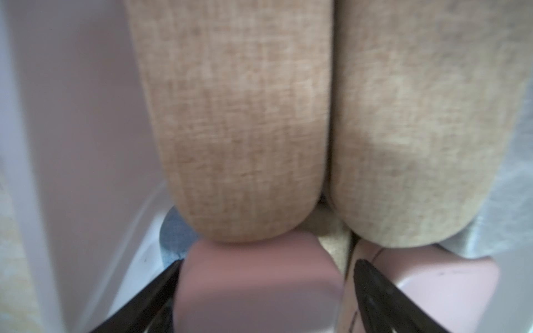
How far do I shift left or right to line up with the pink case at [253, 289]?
5 mm to the left.
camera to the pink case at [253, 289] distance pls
66 mm.
